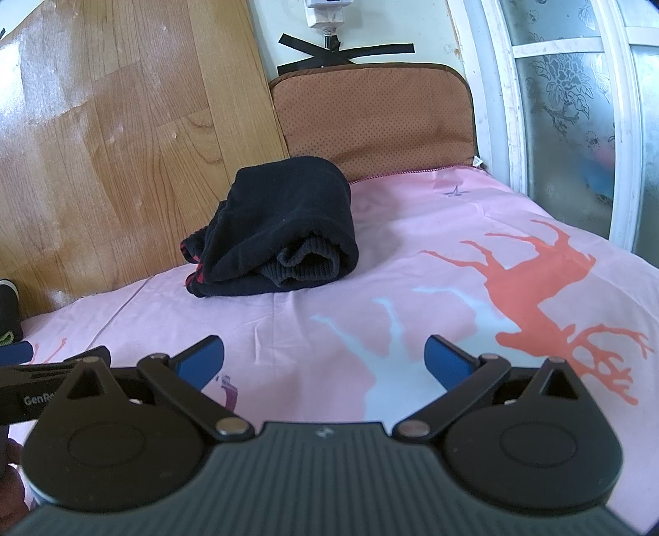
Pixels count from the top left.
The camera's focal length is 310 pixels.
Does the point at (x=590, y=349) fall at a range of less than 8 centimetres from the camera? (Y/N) N.
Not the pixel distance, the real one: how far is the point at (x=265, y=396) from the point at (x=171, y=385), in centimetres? Roughly 12.5 centimetres.
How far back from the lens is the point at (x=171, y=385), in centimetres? Roughly 7.4 centimetres.
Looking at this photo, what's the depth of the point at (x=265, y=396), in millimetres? Roughly 189 millimetres.
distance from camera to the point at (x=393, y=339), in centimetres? Roughly 21.7 centimetres.
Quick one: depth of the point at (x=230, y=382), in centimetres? Roughly 20.9 centimetres.
